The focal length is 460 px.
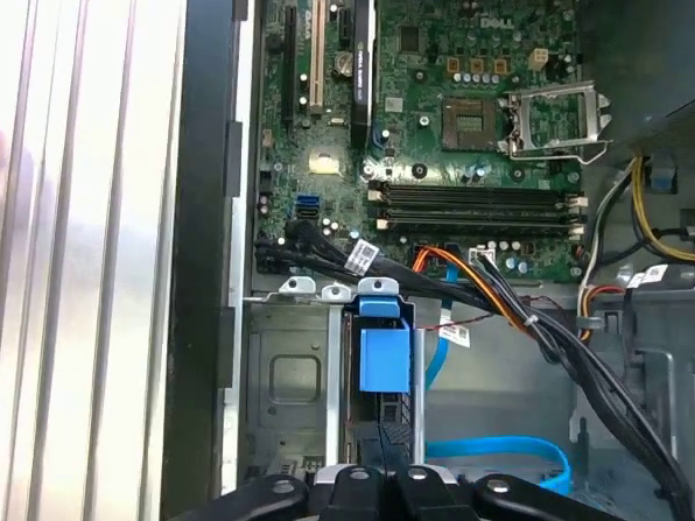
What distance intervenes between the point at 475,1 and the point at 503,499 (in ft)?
1.237

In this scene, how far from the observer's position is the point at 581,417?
11.59 inches

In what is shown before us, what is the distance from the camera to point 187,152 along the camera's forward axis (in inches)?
7.27

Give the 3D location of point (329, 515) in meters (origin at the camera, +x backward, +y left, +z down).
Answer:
(-0.091, 0.004, 0.051)

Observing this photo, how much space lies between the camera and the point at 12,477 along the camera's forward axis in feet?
1.105

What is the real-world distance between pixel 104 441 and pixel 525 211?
360mm

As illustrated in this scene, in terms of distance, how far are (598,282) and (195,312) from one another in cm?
30.7

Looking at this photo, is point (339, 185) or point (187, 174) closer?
point (187, 174)

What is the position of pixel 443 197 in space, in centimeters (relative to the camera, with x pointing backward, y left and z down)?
(-34.3, -7.1, -4.7)

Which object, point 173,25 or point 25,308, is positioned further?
point 173,25

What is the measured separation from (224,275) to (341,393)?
0.231ft

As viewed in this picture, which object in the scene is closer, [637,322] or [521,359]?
[637,322]

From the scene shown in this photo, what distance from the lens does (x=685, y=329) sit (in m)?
0.243

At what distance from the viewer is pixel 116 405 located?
1.133 ft

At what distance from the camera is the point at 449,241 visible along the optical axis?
0.341 m

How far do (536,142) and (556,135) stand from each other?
0.016 meters

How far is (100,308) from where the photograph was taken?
1.159ft

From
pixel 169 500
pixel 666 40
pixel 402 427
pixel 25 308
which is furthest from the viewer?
pixel 25 308

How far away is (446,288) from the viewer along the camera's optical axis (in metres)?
0.282

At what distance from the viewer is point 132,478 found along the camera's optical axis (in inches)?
13.36

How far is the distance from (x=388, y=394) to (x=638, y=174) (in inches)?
10.63

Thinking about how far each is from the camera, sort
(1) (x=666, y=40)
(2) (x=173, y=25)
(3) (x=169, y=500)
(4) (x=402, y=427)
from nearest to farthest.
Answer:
(3) (x=169, y=500), (4) (x=402, y=427), (1) (x=666, y=40), (2) (x=173, y=25)

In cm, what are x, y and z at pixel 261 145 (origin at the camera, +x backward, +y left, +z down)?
(-35.2, 6.5, -8.8)
